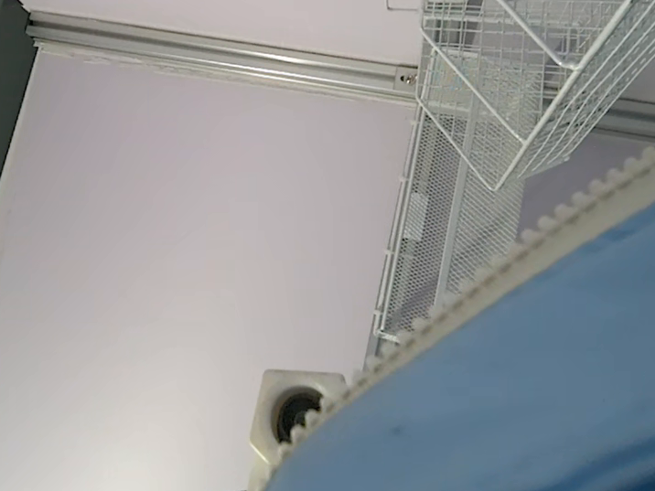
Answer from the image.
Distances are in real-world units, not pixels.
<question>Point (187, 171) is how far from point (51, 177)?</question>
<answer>It's about 198mm.</answer>
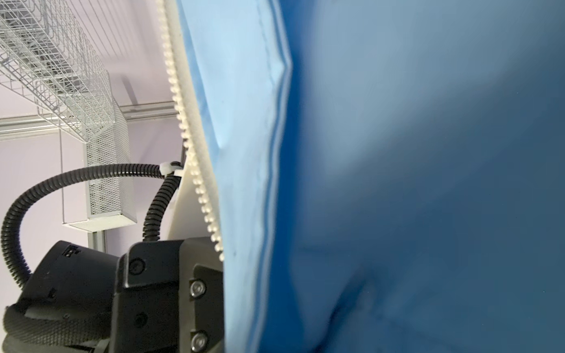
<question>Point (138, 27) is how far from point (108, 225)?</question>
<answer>It's about 401mm.</answer>
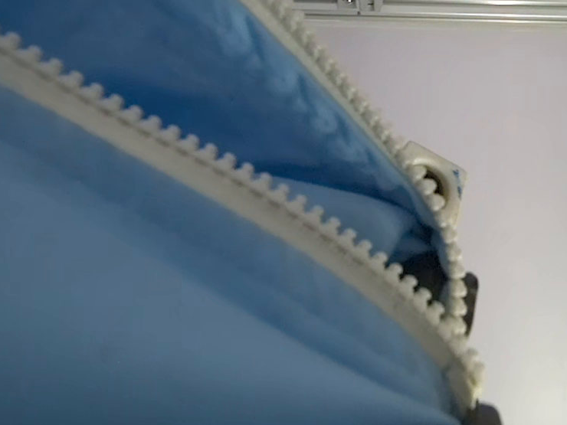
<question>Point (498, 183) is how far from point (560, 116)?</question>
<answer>It's about 127mm.</answer>
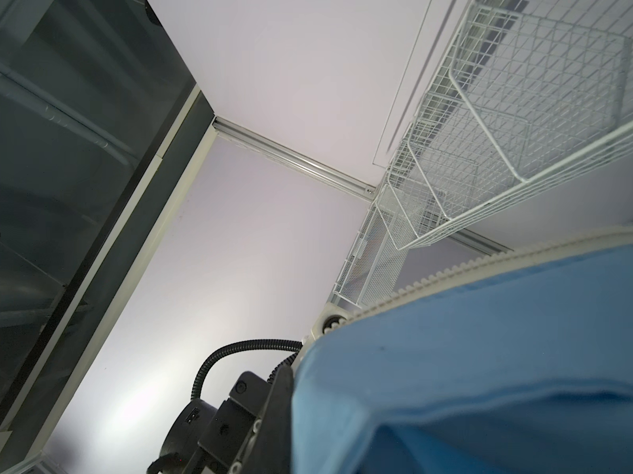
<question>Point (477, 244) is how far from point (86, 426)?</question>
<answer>It's about 1149mm.</answer>
